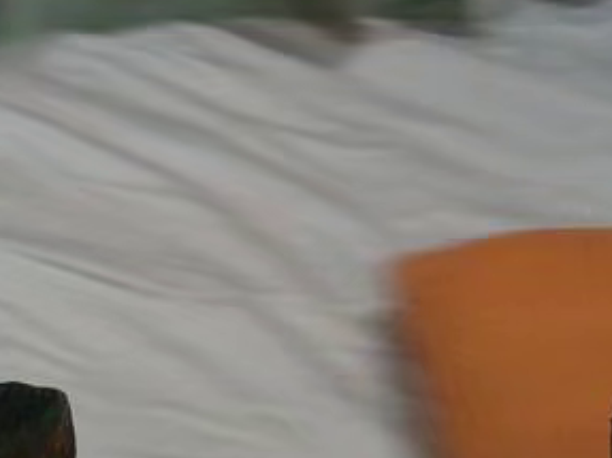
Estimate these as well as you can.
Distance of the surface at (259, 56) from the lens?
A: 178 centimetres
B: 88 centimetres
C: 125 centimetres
B
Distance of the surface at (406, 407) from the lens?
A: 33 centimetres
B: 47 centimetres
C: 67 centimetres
B
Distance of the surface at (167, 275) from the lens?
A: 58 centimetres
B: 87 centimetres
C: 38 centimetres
A
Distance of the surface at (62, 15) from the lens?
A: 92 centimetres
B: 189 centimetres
A
